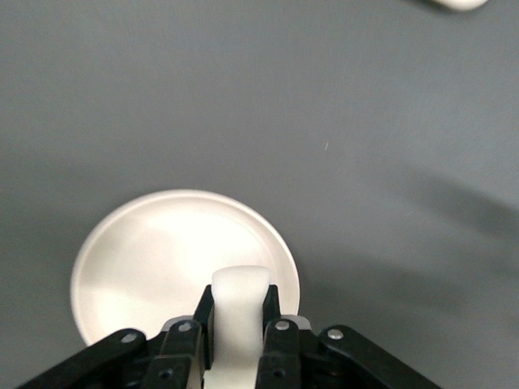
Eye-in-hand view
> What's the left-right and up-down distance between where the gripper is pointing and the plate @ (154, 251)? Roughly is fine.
Left 0.09 m; up 0.00 m.
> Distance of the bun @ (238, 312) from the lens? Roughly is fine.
0.14 m.
